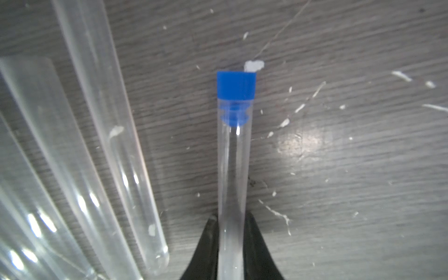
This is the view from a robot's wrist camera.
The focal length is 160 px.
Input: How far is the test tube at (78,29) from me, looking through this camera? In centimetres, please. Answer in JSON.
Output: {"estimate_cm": 6.6}
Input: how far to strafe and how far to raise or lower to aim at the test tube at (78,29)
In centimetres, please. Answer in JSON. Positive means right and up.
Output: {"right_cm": -6.2, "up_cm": 9.6}
